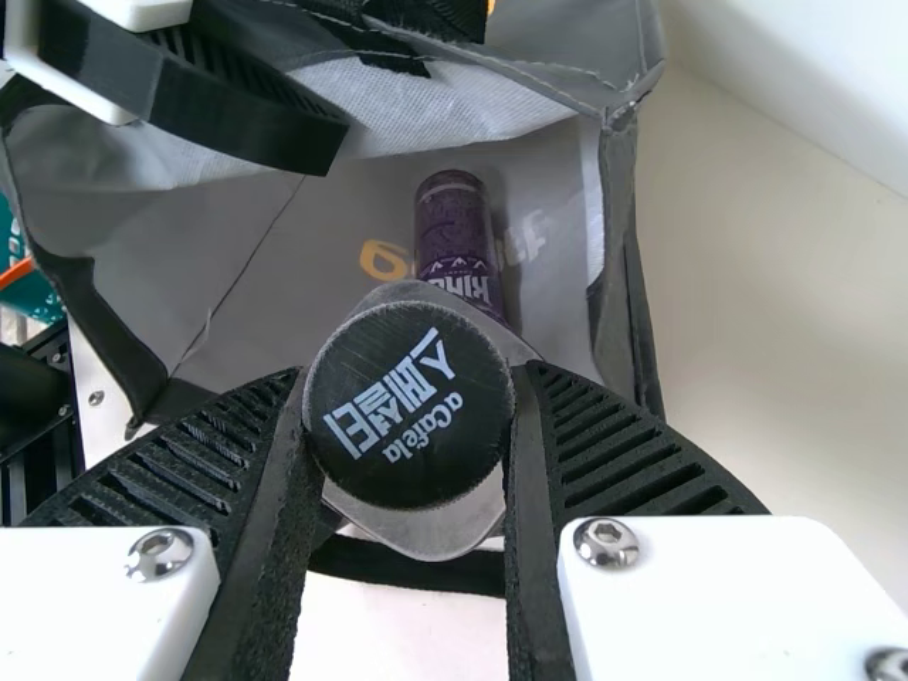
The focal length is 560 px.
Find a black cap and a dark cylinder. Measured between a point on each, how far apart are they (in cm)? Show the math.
Black cap: pixel (407, 400), depth: about 9.7 cm
Dark cylinder: pixel (456, 241), depth: about 35.2 cm
Difference across the image: about 7.3 cm
Depth difference = 35.2 - 9.7 = 25.5 cm
Straight-line distance = sqrt(difference across the image^2 + depth difference^2) = sqrt(7.3^2 + 25.5^2) = 26.5 cm
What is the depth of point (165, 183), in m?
0.228
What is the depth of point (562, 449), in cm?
9.0
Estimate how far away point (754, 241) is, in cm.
36.7
